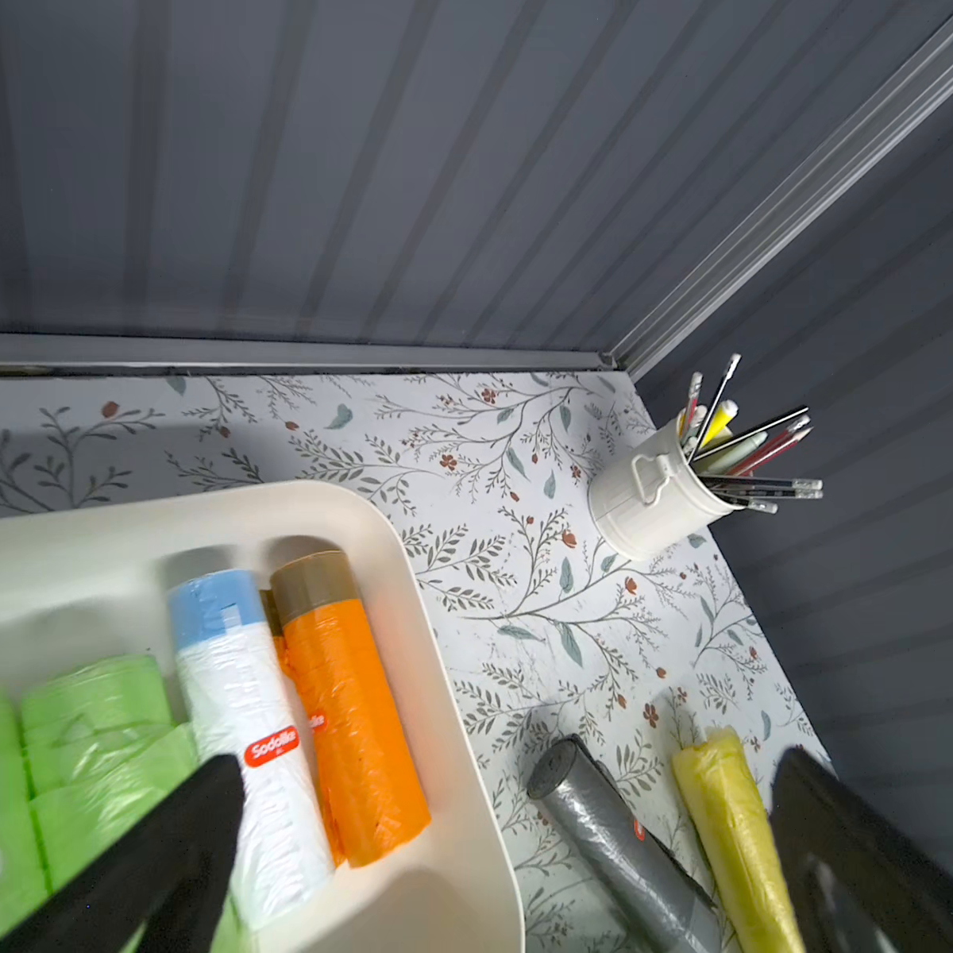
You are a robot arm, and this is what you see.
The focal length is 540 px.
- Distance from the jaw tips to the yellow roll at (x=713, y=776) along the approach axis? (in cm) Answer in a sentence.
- Projected onto the approach axis, the distance from the fingertips to the yellow roll at (x=713, y=776) comes to 19.3 cm.
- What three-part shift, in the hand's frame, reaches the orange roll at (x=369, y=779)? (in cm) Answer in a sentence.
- The hand-frame displacement from the fingertips to the orange roll at (x=369, y=779) is 6.6 cm to the left, 15.9 cm down and 11.2 cm forward.
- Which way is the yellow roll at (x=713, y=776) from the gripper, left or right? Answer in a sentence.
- With the gripper as reference, the yellow roll at (x=713, y=776) sits to the right.
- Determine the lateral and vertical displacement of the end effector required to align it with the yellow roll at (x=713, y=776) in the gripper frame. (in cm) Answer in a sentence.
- The sideways and vertical offset from the gripper's axis to the yellow roll at (x=713, y=776) is 15.4 cm to the right and 27.1 cm down.
